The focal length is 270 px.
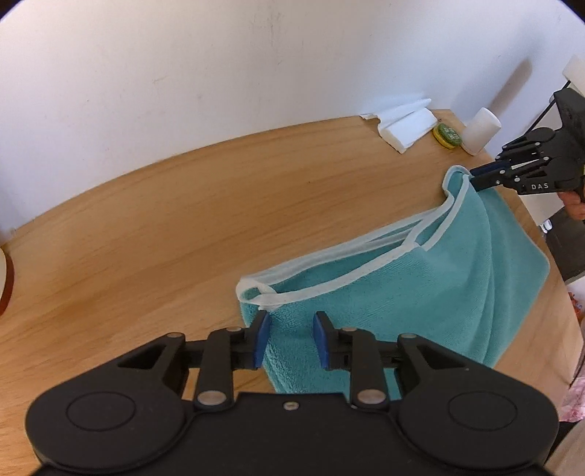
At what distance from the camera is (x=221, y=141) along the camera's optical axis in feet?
0.761

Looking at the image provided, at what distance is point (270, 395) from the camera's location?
6.1 cm

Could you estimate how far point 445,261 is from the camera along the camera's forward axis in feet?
0.705

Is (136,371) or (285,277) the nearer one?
(136,371)

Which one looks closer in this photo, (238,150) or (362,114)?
(238,150)

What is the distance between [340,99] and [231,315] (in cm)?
23.3

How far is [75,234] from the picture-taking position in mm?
168

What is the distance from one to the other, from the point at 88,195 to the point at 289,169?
0.182 meters

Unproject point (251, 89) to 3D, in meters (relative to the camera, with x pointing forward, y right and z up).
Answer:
(0.192, -0.036, 0.131)

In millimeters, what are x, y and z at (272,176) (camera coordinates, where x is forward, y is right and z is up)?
(230, -20, 64)

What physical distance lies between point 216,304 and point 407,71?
1.044 ft

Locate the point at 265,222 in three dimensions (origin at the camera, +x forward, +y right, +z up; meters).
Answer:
(0.210, -0.023, 0.023)

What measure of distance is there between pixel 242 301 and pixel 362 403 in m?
0.123

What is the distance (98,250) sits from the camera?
0.555ft

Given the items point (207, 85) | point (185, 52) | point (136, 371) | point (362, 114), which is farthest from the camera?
point (362, 114)

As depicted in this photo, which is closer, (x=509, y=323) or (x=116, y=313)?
(x=116, y=313)

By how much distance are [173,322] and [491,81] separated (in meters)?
0.641

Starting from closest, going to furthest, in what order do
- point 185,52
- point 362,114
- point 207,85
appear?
1. point 185,52
2. point 207,85
3. point 362,114

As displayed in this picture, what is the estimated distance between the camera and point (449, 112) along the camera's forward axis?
0.384m

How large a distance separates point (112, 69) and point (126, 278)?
14.3cm

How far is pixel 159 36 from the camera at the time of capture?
115mm

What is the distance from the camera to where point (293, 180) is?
0.764 feet

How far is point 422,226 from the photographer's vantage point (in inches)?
8.88
